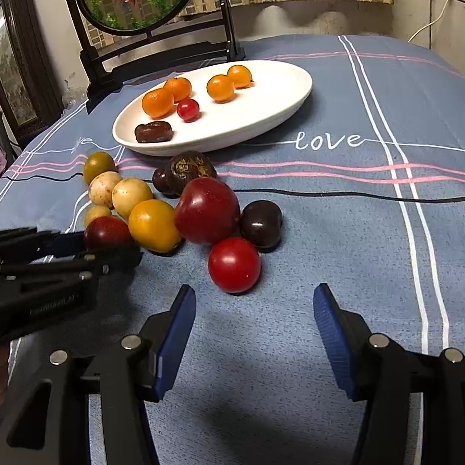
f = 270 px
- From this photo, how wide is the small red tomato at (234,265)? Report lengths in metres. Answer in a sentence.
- It's about 0.031 m across.
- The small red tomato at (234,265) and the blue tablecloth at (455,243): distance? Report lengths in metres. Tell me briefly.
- Best guess: 0.147 m.
